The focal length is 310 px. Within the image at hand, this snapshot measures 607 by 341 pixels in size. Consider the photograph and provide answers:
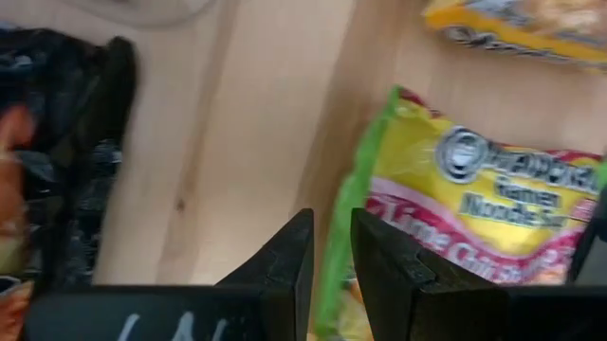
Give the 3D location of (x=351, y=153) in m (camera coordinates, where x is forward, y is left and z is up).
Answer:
(0.135, -0.020, 0.009)

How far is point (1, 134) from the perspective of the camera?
77mm

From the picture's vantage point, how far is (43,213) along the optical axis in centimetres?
8.6

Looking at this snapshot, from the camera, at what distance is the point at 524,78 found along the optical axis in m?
0.155

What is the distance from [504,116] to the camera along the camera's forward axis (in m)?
0.156

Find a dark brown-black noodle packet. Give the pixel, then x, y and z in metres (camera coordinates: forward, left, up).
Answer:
[57, 170], at (0.087, 0.071, 0.001)

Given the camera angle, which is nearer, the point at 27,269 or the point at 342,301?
the point at 27,269

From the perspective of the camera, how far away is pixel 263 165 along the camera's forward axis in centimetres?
12.5

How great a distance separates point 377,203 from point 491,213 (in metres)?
0.047

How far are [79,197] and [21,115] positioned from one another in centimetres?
2.7

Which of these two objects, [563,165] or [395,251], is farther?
[563,165]

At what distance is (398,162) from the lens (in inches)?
4.52

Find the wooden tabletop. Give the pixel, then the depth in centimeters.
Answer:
[256,142], 12.2 centimeters

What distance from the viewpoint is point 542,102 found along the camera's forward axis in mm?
162

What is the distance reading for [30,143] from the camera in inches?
3.19

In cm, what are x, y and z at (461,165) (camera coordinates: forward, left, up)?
(11.5, -5.9, 0.3)

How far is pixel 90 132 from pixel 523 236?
0.546ft

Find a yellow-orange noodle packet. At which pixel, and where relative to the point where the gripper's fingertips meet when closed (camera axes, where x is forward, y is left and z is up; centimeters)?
(522, 27), offset (0.2, -7.0, 7.3)

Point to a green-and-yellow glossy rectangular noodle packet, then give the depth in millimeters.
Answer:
(474, 208), 119 millimeters

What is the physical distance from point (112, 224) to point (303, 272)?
8.2cm

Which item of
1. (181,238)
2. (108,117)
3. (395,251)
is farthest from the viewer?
(181,238)
